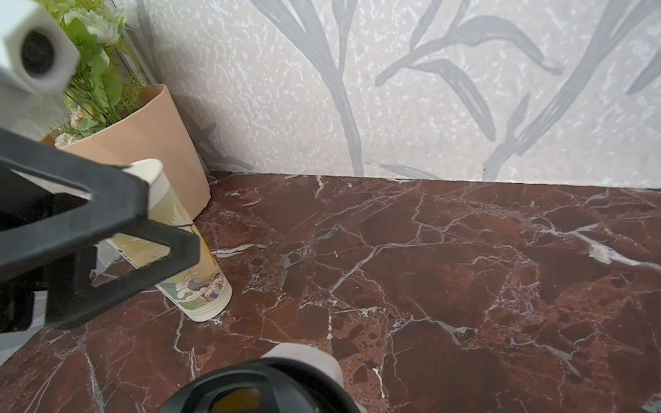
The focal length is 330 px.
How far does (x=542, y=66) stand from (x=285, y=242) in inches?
14.47

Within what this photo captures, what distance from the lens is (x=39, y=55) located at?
0.557ft

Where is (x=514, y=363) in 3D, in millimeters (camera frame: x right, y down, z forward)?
(153, 122, 256)

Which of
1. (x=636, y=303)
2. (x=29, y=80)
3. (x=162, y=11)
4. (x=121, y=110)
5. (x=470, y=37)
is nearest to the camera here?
(x=29, y=80)

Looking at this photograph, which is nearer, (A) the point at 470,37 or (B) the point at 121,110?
(A) the point at 470,37

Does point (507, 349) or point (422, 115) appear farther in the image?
point (422, 115)

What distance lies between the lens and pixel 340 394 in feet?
0.338

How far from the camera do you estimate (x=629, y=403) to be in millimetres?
213

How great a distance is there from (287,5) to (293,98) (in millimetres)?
120

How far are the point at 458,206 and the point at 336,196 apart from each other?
18.5cm

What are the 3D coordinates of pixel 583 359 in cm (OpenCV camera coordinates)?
(20.0, 11.4, 24.3)

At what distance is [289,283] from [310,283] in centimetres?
2.9

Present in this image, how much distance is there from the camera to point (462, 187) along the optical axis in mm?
442

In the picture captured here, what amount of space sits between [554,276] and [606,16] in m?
0.237

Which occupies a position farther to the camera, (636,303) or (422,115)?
(422,115)

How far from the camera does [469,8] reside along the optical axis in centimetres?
37.0

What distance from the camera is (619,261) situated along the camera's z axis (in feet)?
0.969

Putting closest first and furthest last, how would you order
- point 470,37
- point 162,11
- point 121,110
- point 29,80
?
point 29,80, point 470,37, point 121,110, point 162,11

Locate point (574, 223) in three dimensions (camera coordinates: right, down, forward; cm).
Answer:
(26.4, 1.8, 34.4)

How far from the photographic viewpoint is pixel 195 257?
181mm

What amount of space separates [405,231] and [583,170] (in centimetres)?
22.9

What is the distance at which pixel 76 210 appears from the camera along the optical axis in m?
0.112

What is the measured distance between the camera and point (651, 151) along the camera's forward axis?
35.6cm
